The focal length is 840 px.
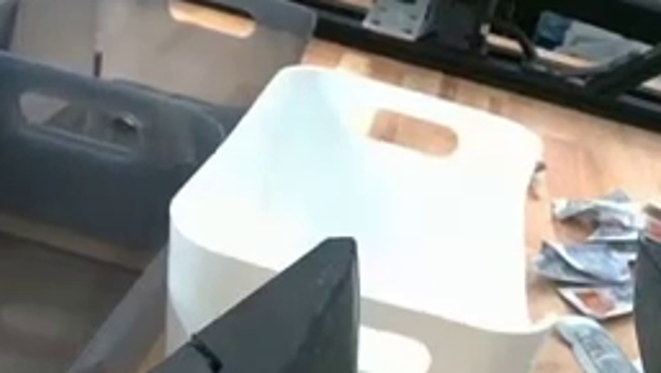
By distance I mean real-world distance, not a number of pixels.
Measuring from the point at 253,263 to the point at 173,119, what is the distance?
0.131 meters

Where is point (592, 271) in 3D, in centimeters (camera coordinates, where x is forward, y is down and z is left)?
(48.1, 5.0, -15.5)

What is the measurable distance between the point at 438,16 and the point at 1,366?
20.90 inches

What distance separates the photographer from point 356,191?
462mm

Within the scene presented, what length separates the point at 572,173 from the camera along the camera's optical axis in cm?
62.5

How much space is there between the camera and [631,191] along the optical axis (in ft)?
2.030

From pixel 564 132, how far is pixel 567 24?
1.258 ft

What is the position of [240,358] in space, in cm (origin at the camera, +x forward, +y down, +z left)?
(7.5, 1.5, 0.8)

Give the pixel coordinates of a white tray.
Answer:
(263, 232)

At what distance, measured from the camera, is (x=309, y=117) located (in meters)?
0.455

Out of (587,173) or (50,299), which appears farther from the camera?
(587,173)

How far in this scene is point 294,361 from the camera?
0.246 ft

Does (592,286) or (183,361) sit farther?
(592,286)

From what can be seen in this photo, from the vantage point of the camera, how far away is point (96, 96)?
16.06 inches

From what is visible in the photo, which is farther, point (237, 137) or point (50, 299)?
point (50, 299)

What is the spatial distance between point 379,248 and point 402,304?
169 mm

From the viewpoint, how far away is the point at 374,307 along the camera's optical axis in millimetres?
294

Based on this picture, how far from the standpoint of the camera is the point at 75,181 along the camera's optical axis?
0.426 metres
